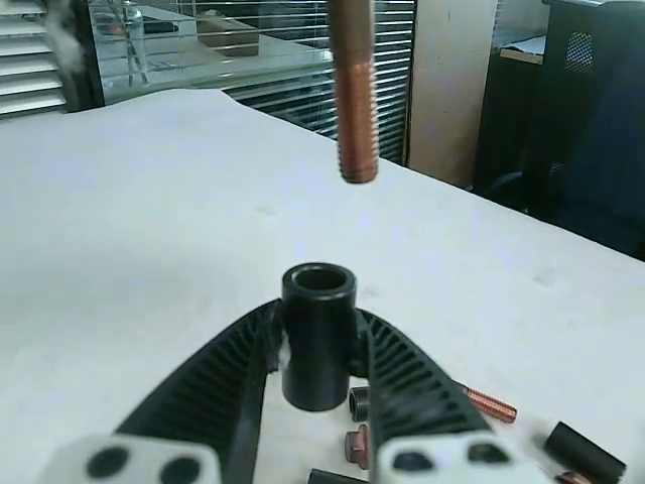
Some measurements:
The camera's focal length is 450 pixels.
Q1. Longest visible extent of the black sleeve?
Options: 7.6 in | 0.8 in | 1.7 in | 3.6 in
A1. 1.7 in

Q2. Give your best guess for how wide the black sleeve is. I need it in inches.
A2. 0.8 in

Q3. Is it the bolt or the black sleeve that's farther from the camera?
Options: the bolt | the black sleeve
A3. the bolt

